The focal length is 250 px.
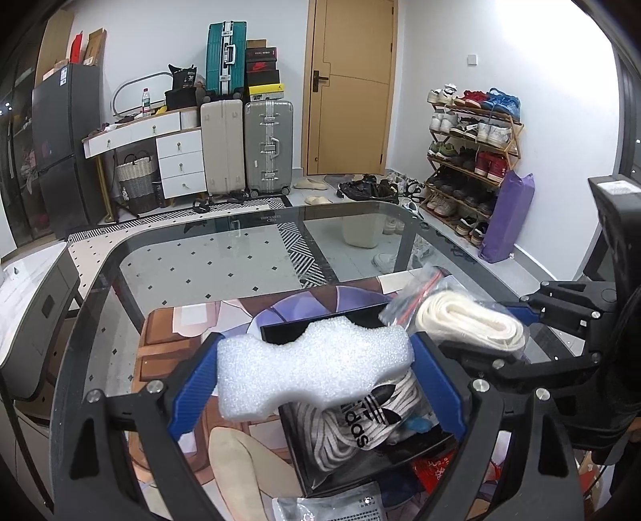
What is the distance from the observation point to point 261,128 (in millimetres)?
1474

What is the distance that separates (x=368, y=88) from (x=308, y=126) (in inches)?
28.80

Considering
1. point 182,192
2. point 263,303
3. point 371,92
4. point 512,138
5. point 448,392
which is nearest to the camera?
point 448,392

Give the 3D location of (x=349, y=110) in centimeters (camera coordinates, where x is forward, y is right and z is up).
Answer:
(200.6, 29.5, 149.3)

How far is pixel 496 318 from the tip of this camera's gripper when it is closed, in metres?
0.119

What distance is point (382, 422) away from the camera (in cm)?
12.5

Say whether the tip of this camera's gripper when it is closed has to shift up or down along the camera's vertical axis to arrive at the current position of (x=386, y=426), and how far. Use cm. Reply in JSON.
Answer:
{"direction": "down", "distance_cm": 6.4}

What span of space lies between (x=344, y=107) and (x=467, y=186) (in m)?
1.362

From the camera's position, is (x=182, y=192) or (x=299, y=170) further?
(x=299, y=170)

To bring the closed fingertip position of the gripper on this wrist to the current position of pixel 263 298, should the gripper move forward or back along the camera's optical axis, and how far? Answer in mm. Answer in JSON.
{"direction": "forward", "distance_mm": 162}

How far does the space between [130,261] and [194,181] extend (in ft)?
4.417

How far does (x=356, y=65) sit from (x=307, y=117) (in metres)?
0.742

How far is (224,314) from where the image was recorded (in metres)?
0.265

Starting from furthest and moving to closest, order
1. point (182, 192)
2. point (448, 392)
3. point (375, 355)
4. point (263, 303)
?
1. point (182, 192)
2. point (263, 303)
3. point (375, 355)
4. point (448, 392)

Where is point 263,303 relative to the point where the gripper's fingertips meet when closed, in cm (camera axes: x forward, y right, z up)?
(15.5, -6.5, -0.9)

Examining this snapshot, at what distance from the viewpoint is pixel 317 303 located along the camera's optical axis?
29.3 centimetres

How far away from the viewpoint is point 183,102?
1233 millimetres

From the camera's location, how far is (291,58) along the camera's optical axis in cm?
155.3

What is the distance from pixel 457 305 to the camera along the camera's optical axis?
15.0cm

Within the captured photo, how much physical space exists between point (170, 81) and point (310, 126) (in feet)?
4.400

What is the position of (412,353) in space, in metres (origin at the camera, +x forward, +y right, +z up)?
(0.104, 0.043, -0.040)

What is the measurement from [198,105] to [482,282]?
1.881 meters

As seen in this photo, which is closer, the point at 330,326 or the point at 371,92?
the point at 330,326

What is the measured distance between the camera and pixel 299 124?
6.447 feet

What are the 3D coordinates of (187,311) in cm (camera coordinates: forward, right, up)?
(26.2, -15.8, -5.5)

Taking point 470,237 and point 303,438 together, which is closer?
point 303,438

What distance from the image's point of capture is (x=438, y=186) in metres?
1.559
